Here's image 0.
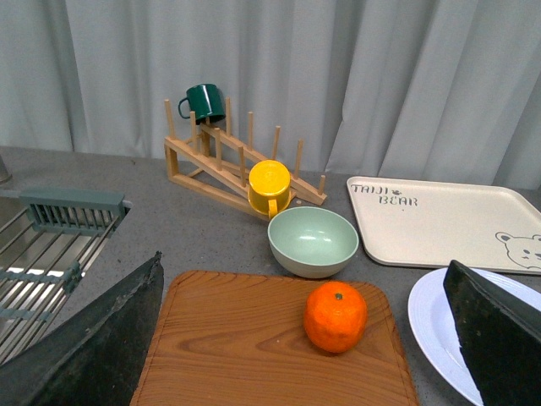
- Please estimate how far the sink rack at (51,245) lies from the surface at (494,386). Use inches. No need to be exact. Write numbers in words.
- Twenty-nine inches.
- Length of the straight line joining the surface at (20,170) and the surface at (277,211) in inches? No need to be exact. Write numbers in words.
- Twenty-four inches.
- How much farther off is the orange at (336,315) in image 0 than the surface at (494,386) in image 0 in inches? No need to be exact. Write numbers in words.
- Eleven inches.
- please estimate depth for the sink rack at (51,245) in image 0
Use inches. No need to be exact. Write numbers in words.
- Twenty-five inches.
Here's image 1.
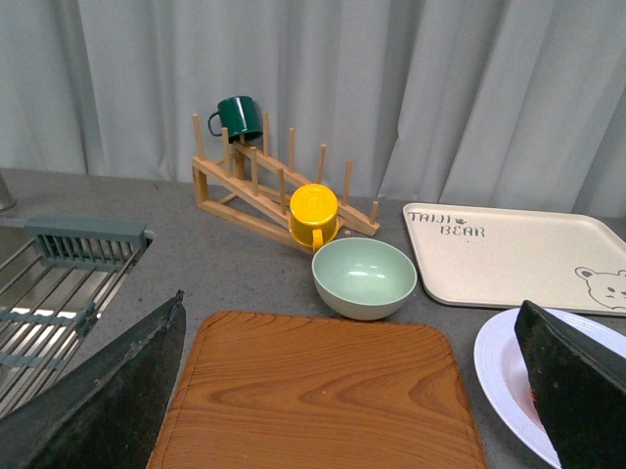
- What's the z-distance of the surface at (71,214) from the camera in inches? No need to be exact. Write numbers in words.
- Twenty-seven inches.
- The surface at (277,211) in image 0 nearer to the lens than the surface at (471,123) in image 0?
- Yes.
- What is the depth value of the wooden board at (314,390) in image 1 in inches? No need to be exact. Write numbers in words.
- Sixteen inches.
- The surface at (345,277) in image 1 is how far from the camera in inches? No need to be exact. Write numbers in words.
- Twenty-two inches.
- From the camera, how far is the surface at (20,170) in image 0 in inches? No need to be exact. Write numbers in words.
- Twenty-nine inches.
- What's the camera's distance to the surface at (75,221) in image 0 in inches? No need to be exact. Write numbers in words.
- Twenty-seven inches.
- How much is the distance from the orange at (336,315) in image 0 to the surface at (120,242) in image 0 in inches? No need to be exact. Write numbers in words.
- Fifteen inches.
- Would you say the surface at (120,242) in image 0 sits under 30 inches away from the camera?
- Yes.
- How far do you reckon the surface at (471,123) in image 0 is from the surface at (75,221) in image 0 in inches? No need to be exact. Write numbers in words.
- Thirty-three inches.
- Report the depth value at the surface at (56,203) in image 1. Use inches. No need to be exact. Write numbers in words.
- Twenty-eight inches.
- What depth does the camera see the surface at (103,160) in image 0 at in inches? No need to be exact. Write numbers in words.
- Thirty-one inches.
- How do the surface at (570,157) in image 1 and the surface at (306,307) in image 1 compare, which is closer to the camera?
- The surface at (306,307) in image 1.
